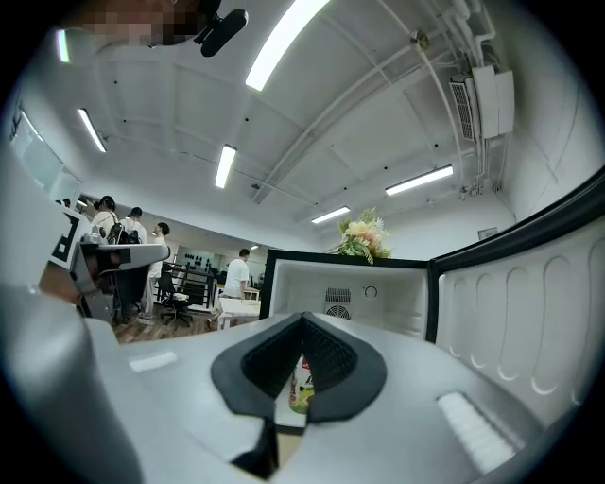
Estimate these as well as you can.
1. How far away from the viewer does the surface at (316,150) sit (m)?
About 2.396 m from the camera.
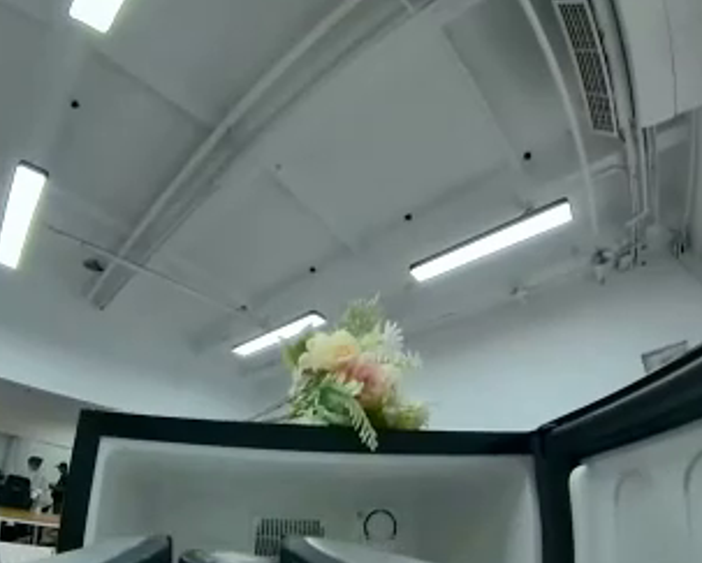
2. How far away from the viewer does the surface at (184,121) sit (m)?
About 2.341 m from the camera.
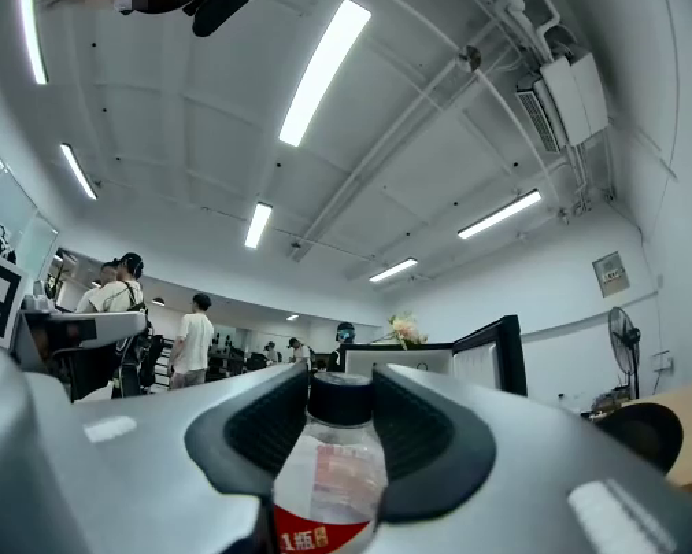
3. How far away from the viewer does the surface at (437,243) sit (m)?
About 3.952 m from the camera.
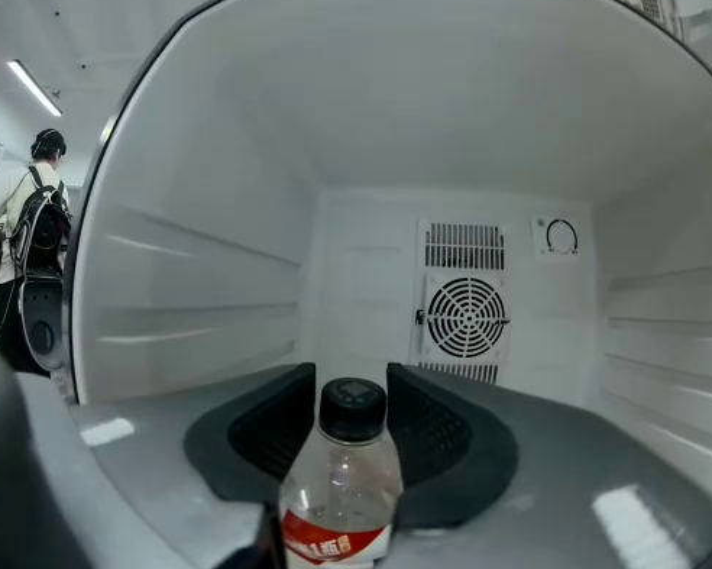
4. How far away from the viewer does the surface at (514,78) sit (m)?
About 0.080 m from the camera.
